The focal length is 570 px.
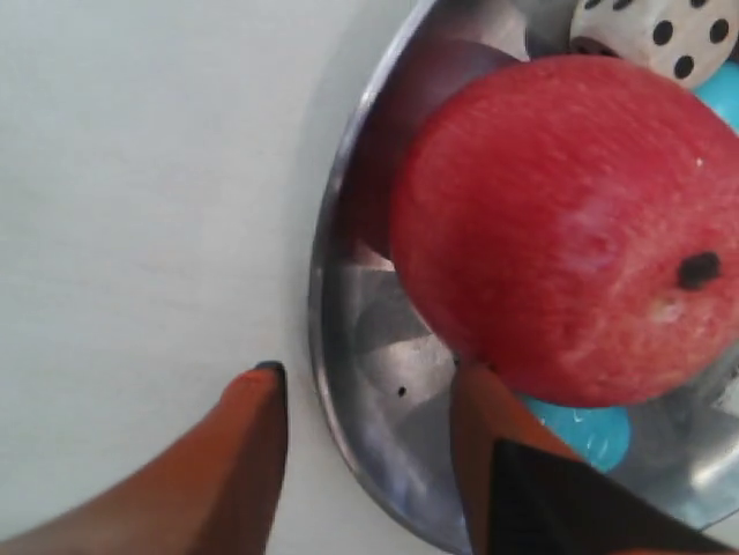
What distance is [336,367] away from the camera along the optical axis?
0.548ft

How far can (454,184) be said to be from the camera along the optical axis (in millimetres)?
117

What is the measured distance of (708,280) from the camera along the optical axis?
0.352 ft

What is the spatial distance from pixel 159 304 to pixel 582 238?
4.30 inches

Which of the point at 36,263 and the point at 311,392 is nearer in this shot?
the point at 36,263

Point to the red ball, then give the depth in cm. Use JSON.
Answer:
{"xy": [566, 221], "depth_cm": 10.6}

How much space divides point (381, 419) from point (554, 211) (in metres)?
0.10

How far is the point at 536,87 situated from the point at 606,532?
0.272 feet

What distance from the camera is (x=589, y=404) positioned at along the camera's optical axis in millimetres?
118

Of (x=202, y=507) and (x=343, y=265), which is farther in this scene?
(x=343, y=265)

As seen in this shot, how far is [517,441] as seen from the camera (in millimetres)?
86

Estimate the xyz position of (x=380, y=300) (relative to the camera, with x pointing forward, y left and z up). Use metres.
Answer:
(0.166, -0.004, -0.014)

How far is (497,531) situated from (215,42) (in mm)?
119

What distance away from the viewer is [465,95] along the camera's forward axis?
0.410 feet

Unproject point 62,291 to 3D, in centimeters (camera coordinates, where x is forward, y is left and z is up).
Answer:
(14.6, 7.8, -1.0)

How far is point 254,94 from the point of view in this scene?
143mm

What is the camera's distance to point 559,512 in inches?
2.67
